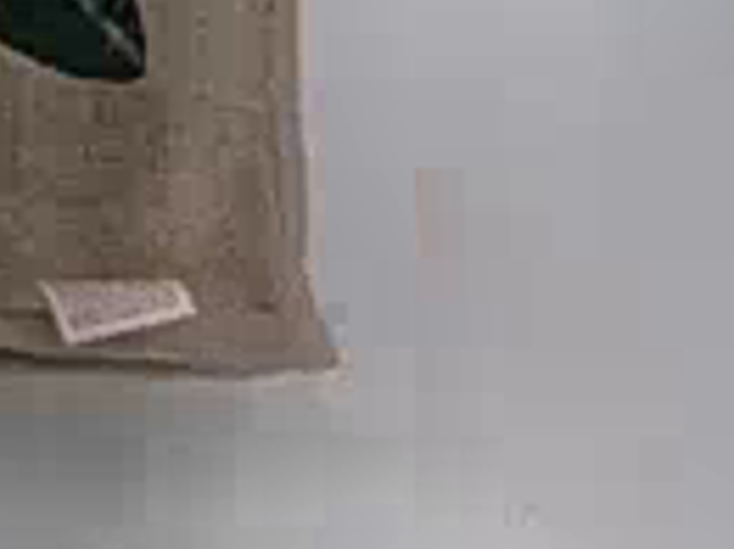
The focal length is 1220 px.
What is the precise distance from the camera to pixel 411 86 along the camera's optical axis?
1.123 feet

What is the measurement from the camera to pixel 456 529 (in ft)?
1.06

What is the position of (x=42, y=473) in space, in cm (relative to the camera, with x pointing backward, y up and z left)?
(-27.5, -4.3, 6.7)

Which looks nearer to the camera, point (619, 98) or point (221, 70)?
point (221, 70)

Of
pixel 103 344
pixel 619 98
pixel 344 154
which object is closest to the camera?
pixel 103 344

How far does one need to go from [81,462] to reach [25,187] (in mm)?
60

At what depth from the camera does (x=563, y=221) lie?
0.36 m

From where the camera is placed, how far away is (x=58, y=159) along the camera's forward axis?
0.937 ft

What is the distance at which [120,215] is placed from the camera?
0.29 meters

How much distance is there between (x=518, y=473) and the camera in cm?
33.8

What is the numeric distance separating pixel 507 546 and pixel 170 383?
0.10 meters

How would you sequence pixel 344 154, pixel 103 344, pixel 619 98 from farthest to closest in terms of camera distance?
pixel 619 98 > pixel 344 154 > pixel 103 344

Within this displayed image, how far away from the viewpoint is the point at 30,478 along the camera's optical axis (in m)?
0.27

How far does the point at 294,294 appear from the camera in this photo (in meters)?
0.31

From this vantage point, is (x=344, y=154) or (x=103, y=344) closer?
(x=103, y=344)

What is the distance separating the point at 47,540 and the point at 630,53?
0.23 metres

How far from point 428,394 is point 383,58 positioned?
0.09m

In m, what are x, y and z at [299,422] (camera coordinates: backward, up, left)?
(-0.307, -0.037, 0.015)

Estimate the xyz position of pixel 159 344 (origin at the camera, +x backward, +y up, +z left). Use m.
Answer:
(-0.282, -0.016, 0.044)

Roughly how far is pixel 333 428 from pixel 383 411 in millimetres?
15

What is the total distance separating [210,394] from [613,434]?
126 mm

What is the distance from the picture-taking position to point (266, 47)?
317 millimetres
